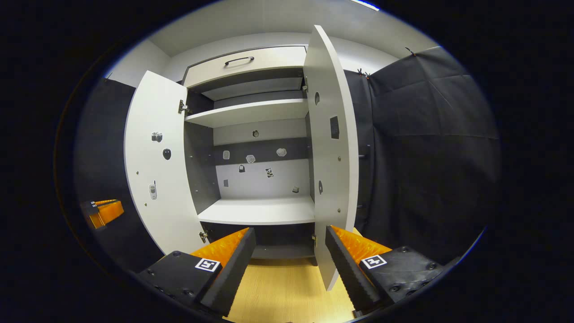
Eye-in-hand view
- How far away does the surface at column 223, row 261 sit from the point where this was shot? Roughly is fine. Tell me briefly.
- 8 centimeters from the camera.
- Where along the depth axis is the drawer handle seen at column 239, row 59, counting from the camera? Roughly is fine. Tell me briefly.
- I'd estimate 37 centimeters.
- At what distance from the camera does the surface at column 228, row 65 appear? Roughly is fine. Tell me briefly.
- About 37 centimeters.
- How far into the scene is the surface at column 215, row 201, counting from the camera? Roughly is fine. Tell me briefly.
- About 67 centimeters.
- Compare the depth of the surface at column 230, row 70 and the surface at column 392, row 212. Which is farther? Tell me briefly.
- the surface at column 392, row 212
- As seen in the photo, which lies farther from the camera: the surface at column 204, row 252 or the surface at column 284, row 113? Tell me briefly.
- My answer is the surface at column 284, row 113.
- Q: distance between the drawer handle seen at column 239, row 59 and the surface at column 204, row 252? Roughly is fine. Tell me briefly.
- Just about 61 centimeters.
